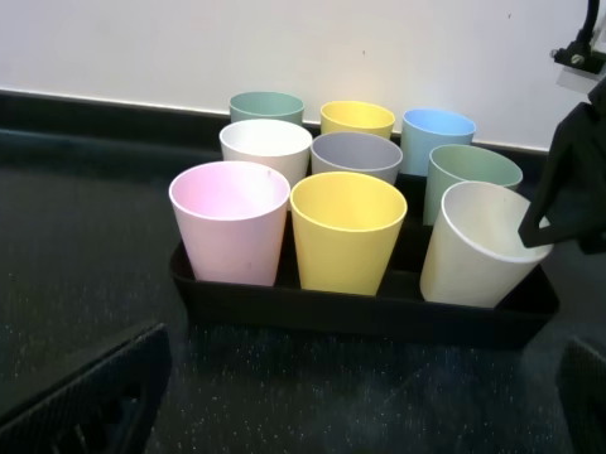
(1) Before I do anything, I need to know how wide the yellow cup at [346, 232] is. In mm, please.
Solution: 65 millimetres
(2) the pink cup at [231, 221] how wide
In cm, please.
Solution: 6.4 centimetres
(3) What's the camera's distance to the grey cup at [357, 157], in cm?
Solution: 36.1 centimetres
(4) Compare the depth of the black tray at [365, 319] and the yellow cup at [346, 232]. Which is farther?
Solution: the black tray
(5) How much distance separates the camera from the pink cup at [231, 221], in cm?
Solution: 23.4 centimetres
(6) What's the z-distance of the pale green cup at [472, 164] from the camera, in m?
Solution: 0.362 metres
